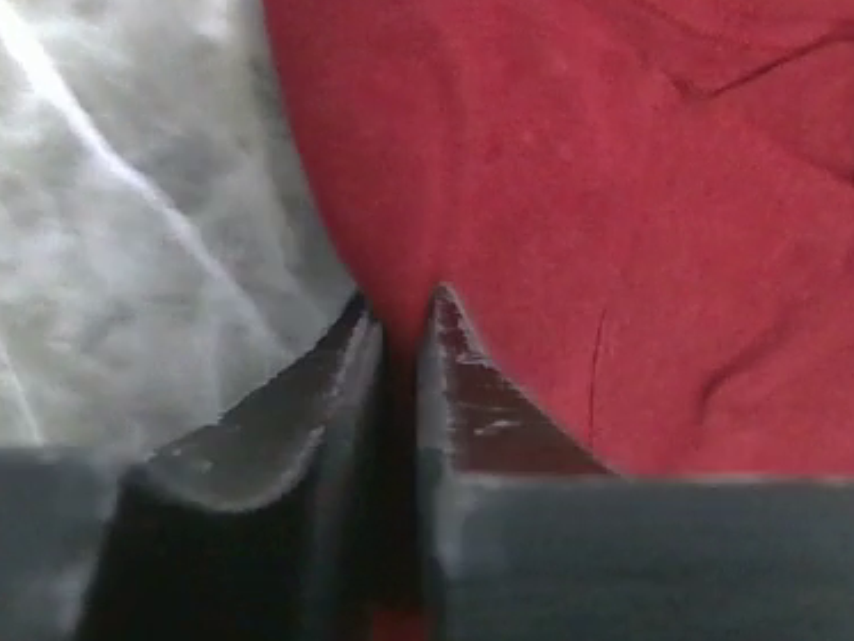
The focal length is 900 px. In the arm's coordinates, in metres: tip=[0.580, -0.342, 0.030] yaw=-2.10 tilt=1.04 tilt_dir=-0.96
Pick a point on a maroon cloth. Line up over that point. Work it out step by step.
Maroon cloth: at (708, 172)
Going straight down, the gripper lands at: (390, 299)
Offset right in the picture ~ 0.080 m
Offset up in the picture ~ 0.024 m
Picture right, in the arm's axes = (cos(yaw), sin(yaw)) = (cos(-2.10), sin(-2.10)) = (-0.505, -0.863)
Picture up, in the arm's axes = (-sin(yaw), cos(yaw)) = (0.863, -0.505)
Move = offset right * picture right + offset up * picture up = 0.080 * (-0.505, -0.863) + 0.024 * (0.863, -0.505) = (-0.020, -0.081) m
Goal = tip + move = (0.580, -0.342) + (-0.020, -0.081) = (0.560, -0.423) m
Distance to move = sqrt((-0.020)**2 + (-0.081)**2) = 0.083 m
Lined up before the move (within 0.02 m)? 0.083 >= 0.02, so no
